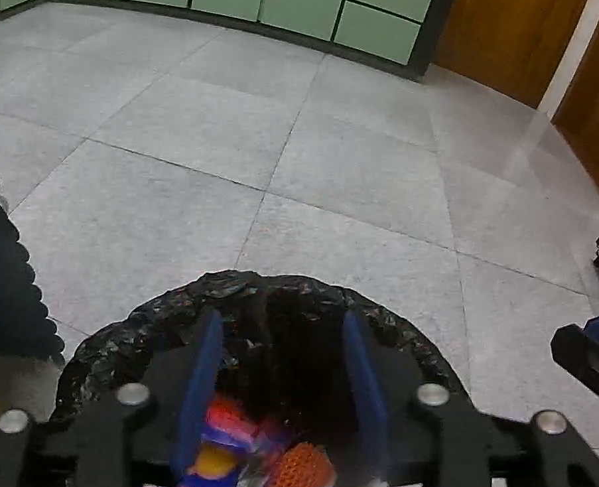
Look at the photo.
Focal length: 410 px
Point (450, 79) has a depth from the camera of 2.073 meters.
Measured in 3D, the distance from point (218, 107) to point (510, 278) is 0.968 meters.
Comparing point (489, 227) with point (27, 2), the object at greater depth is point (27, 2).
Point (218, 107) sits 1.189 meters from the camera.
The 3D distance between point (27, 2) and point (205, 267) comes to 2.053 meters.
Between point (510, 278) and point (205, 267), the lens is nearest to point (205, 267).
